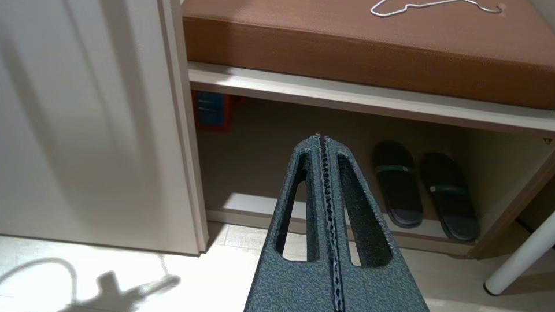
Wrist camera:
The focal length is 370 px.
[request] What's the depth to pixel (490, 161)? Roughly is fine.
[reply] 0.85 meters
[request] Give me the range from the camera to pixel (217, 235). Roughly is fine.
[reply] 0.91 meters
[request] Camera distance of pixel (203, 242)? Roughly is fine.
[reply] 0.84 meters
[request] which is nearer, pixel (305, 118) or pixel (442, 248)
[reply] Pixel (442, 248)
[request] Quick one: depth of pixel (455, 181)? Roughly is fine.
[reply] 0.94 meters
